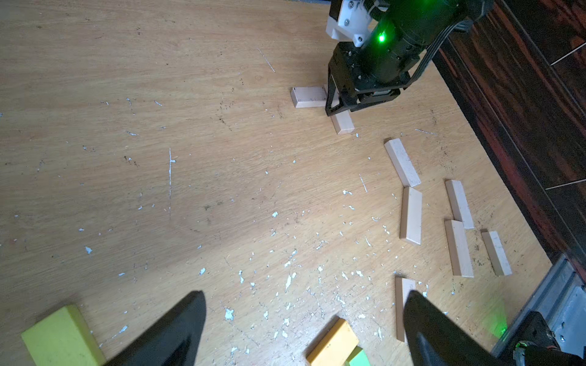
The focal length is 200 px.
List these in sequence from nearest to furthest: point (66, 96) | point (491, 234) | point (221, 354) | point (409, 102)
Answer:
point (221, 354), point (66, 96), point (491, 234), point (409, 102)

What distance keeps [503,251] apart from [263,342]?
462 millimetres

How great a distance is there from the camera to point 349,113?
0.384 meters

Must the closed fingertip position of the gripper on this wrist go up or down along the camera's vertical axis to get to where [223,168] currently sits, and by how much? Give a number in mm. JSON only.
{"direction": "up", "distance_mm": 71}

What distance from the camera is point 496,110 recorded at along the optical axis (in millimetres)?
509

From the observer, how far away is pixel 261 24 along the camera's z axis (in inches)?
14.92

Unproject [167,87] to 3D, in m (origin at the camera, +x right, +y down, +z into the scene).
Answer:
(-0.180, -0.124, 0.279)

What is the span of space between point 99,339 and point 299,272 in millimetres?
200

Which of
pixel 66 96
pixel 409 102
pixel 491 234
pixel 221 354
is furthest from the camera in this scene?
pixel 409 102

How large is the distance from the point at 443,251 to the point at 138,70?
21.07 inches

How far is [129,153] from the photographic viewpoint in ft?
0.783

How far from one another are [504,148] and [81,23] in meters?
0.839

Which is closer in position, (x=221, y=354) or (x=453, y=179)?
(x=221, y=354)

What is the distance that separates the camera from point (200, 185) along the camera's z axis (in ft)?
0.836

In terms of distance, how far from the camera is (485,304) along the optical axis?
0.354 m

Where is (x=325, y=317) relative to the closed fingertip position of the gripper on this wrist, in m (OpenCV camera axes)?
(0.032, 0.105, 0.162)

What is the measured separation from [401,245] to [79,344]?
1.260 ft

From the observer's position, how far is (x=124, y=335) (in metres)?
0.191

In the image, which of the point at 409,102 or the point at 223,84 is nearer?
the point at 223,84

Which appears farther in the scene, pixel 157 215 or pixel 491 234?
pixel 491 234

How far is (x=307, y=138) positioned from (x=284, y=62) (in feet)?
0.482

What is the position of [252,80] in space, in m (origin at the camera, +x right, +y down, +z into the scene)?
(-0.077, -0.159, 0.332)

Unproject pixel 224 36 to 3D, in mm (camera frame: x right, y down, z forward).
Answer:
(-125, -231, 341)

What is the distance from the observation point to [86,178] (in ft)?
0.713

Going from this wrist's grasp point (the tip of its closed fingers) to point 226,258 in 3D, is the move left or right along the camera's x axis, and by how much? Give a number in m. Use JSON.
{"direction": "left", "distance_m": 0.086}

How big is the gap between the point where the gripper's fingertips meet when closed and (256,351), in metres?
0.180

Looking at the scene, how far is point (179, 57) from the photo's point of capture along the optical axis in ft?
0.985
